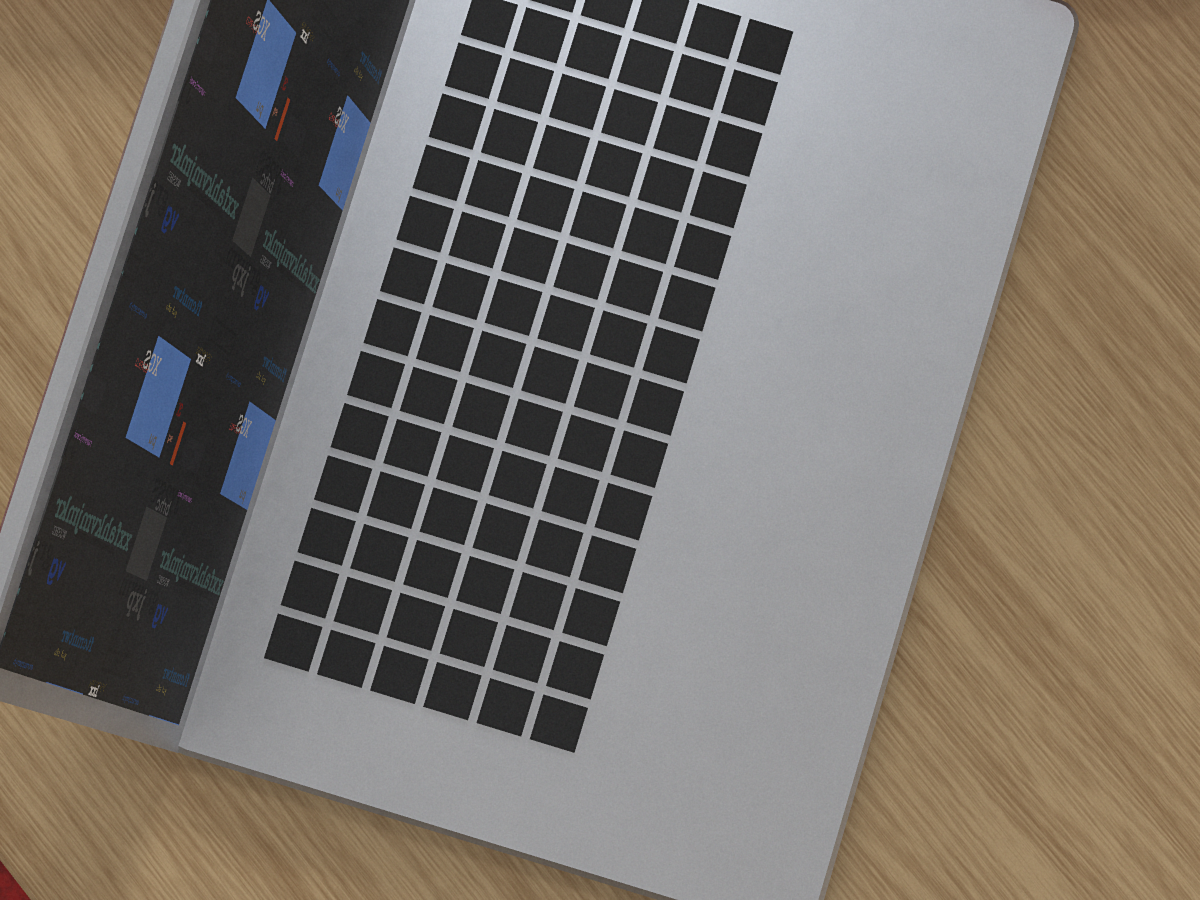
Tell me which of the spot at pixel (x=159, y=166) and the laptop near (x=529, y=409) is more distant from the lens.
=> the laptop near (x=529, y=409)
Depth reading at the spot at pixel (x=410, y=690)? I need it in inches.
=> 45.0 in
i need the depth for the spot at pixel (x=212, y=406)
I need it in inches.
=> 42.3 in
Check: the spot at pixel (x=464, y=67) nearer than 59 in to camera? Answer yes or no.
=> yes
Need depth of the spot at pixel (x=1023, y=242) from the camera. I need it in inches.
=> 46.3 in
